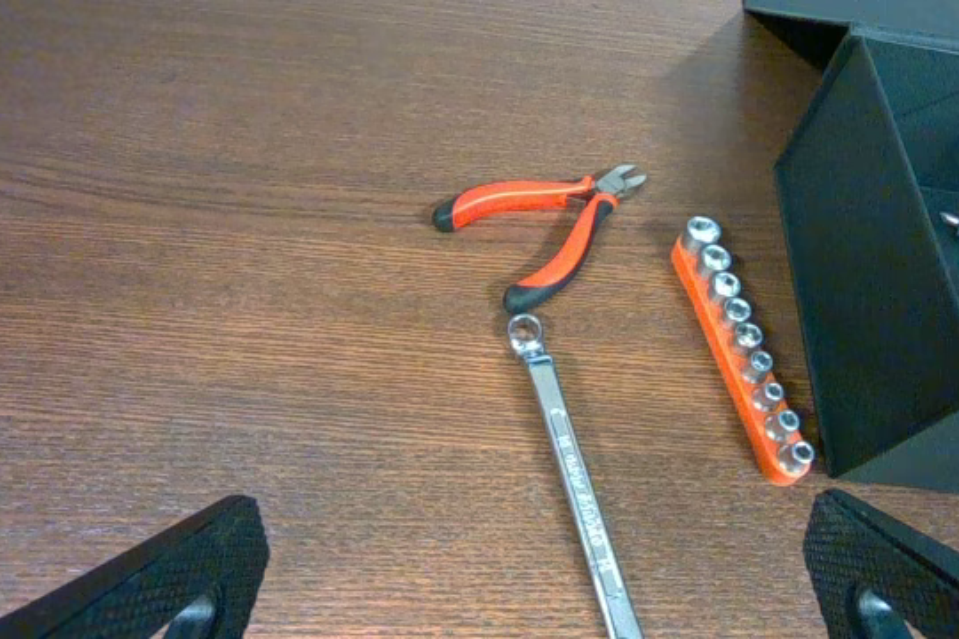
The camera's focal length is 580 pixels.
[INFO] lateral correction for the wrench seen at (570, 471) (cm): right: 1.2
